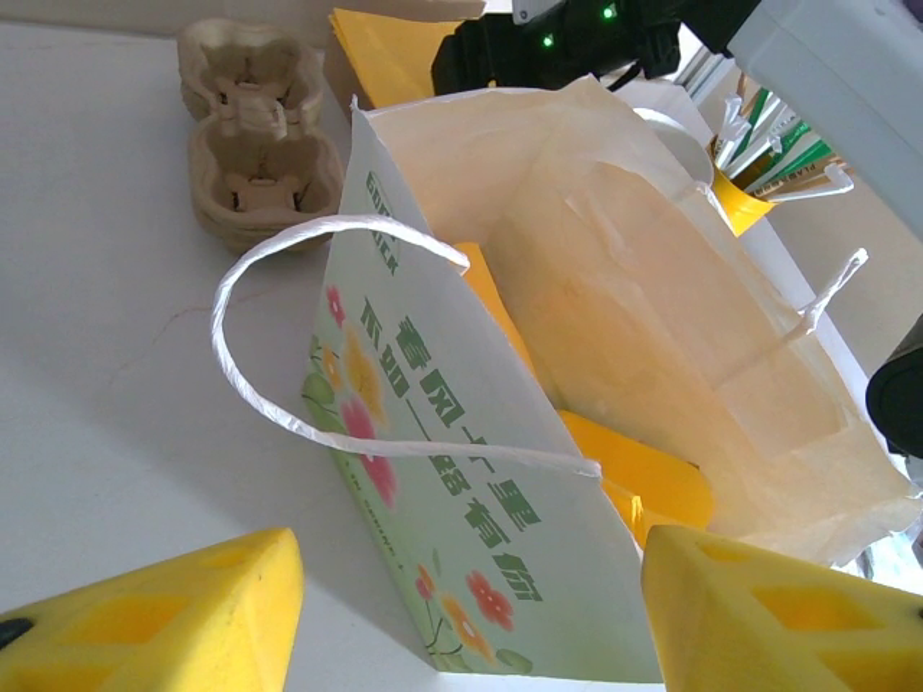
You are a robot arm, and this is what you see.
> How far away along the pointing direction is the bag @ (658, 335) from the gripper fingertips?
18.1 cm
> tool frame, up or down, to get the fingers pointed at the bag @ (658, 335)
down
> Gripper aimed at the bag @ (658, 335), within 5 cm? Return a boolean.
false
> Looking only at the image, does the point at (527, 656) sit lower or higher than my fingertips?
lower
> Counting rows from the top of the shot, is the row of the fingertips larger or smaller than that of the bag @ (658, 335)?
larger
